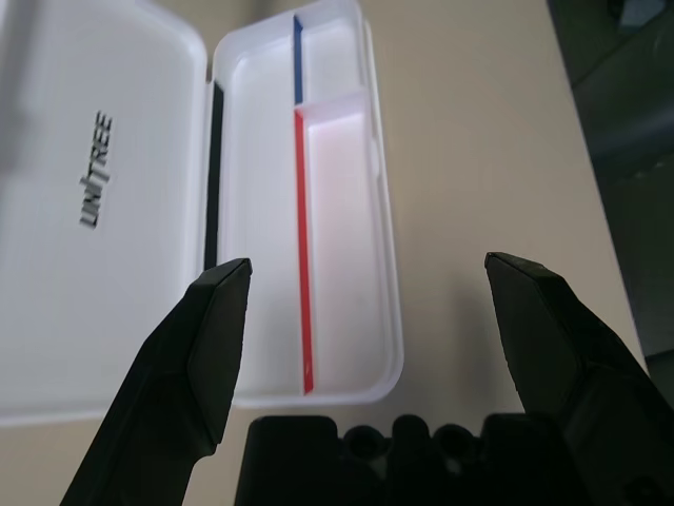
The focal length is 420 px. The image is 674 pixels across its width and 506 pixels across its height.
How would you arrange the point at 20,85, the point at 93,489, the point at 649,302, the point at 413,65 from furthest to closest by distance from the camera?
the point at 649,302 > the point at 413,65 > the point at 20,85 > the point at 93,489

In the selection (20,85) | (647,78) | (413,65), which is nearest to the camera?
(20,85)

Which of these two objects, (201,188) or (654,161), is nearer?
(201,188)

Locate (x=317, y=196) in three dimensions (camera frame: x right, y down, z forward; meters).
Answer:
(-0.009, -0.027, 0.198)

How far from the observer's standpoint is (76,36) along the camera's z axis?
0.184 m

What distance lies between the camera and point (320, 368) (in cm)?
17.5

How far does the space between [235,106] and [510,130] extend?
0.472ft

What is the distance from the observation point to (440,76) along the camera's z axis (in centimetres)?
20.1

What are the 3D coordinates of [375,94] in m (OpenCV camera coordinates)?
(0.019, -0.080, 0.206)

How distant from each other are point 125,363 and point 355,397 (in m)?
0.096

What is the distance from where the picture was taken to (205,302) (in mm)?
96

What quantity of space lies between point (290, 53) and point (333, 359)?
168 millimetres

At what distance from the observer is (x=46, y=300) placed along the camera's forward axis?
0.154m

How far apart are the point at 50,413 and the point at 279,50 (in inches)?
8.07

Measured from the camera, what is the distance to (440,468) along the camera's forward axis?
61 mm

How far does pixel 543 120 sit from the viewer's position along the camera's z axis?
177 mm

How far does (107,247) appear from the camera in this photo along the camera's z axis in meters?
0.175

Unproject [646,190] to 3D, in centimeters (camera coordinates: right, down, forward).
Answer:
(54.1, -11.2, 72.0)

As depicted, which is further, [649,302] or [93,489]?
[649,302]

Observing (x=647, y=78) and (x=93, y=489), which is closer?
(x=93, y=489)

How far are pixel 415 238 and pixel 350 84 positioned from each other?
9.1cm

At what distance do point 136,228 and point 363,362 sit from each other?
11.7 cm

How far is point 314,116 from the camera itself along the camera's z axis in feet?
0.691
